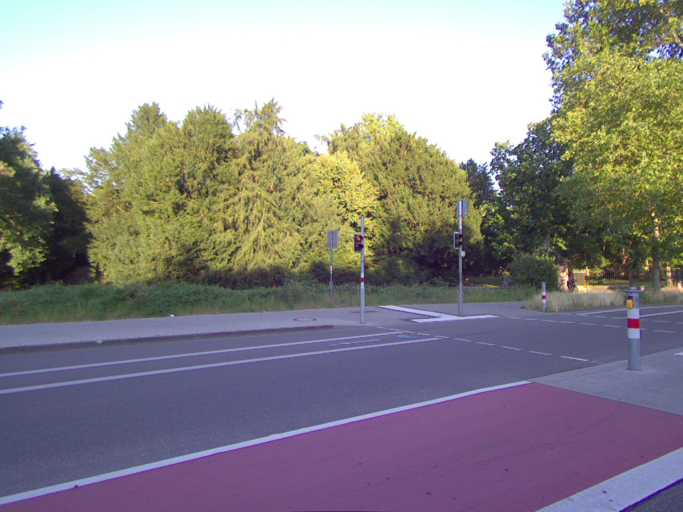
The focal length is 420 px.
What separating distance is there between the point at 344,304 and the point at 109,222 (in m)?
28.9

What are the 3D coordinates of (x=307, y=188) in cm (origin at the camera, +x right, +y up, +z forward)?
(-299, 577, 3736)

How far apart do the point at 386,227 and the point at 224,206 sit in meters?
14.7

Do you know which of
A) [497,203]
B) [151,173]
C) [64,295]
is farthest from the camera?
[497,203]

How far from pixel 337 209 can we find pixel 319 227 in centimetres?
451

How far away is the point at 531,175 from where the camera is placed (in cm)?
4991

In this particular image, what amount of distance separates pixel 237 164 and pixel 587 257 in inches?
1819

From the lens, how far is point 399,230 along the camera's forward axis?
131 feet

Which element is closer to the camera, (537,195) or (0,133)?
(0,133)

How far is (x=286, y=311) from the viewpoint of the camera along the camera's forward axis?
1573 centimetres

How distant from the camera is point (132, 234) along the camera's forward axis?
40.0 m

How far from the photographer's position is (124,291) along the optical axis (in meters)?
15.1

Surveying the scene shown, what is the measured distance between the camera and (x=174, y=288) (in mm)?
16037

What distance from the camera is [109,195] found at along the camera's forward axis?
44360 mm

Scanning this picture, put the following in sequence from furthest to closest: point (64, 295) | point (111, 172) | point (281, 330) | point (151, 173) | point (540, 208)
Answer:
1. point (540, 208)
2. point (111, 172)
3. point (151, 173)
4. point (64, 295)
5. point (281, 330)

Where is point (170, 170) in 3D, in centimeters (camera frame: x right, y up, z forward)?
(-1291, 621, 3172)

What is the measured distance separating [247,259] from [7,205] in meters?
19.3

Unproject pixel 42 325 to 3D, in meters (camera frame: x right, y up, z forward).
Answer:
(-8.30, -1.86, 11.68)

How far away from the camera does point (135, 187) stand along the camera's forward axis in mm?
33429

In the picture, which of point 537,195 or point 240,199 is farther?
point 537,195

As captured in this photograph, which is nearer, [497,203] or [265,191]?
[265,191]

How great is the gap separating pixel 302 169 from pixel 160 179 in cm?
1232

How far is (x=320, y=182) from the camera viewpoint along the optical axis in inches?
1550
